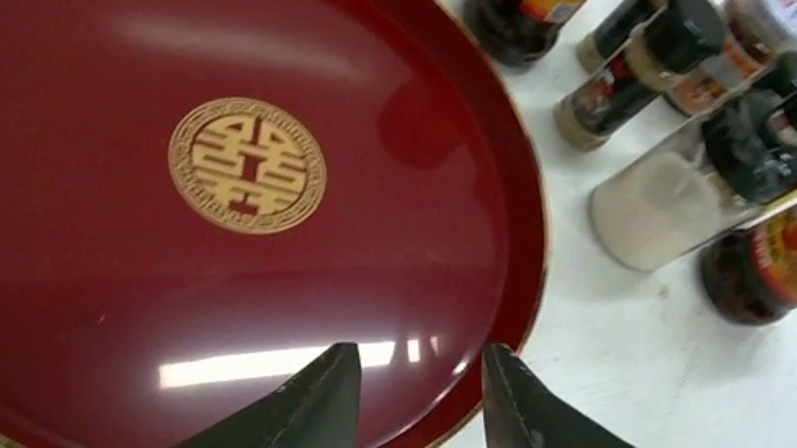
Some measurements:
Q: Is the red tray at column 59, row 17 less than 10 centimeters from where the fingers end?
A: nope
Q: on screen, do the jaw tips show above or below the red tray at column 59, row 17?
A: In the 2D image, the jaw tips are below the red tray at column 59, row 17.
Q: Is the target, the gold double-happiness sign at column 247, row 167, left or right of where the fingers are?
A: I'd say left.
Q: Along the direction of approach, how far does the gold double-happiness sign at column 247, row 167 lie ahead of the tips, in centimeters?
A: Roughly 14.5 centimeters ahead of the tips.
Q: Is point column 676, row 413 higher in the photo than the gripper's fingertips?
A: Nope.
